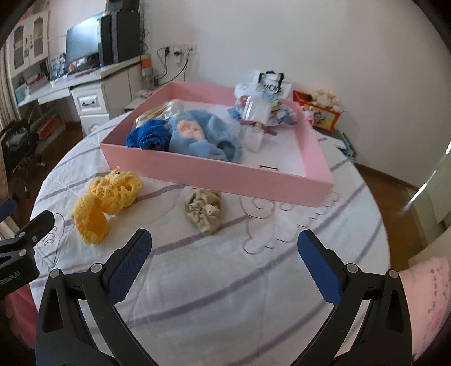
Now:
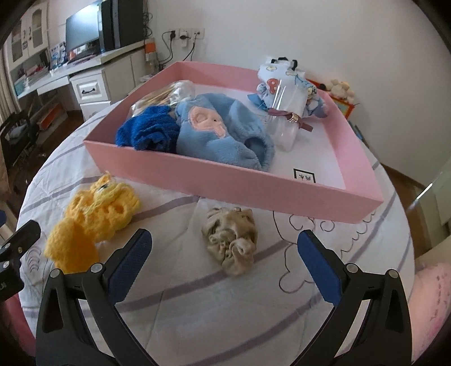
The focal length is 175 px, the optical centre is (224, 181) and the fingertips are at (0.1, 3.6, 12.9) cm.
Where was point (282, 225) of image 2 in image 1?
[247, 204]
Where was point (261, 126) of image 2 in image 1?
[231, 133]
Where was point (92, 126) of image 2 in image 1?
[102, 134]
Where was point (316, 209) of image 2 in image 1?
[276, 193]
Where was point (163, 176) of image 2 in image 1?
[159, 169]
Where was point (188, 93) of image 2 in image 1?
[177, 110]
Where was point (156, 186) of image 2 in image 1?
[154, 178]
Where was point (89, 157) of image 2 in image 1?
[101, 157]
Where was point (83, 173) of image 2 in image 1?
[96, 169]
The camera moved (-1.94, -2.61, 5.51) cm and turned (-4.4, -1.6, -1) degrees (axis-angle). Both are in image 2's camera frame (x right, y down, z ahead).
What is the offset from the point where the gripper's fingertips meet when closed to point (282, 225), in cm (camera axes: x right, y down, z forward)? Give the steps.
Same point in image 1: (247, 204)
Lens distortion: small
Corrected for the turn = (247, 204) rotated by (4.4, 1.6, 1) degrees = (252, 191)
Shift in y = 191 − 225 = -34 px
Pixels from centre = 191 − 181 = 10 px
Depth = (focal length × move down − pixels from centre × move ahead) ÷ shift = (175 × (-2.61) − 10 × 5.51) ÷ (-34) = (-456.75 − 55.1) ÷ (-34) = -511.85 ÷ (-34) = 15.1 cm
Right of the camera ≈ 5.4 cm
Down from the camera ≈ 4.0 cm
From the fingertips = (right, down, depth) − fingertips = (5.4, 4.0, 15.1) − (0.1, 3.6, 12.9) = (5.3, 0.4, 2.2) cm
If I closed now, would that point be between the fingertips? no
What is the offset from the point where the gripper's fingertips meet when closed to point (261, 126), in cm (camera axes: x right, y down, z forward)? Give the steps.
Same point in image 1: (231, 133)
Lens distortion: too large to triangulate
Depth ≈ 15.8 cm
Right of the camera ≈ 3.6 cm
Down from the camera ≈ -5.2 cm
From the fingertips = (right, down, depth) − fingertips = (3.6, -5.2, 15.8) − (0.1, 3.6, 12.9) = (3.5, -8.8, 2.9) cm
If I closed now, would that point be between the fingertips? no
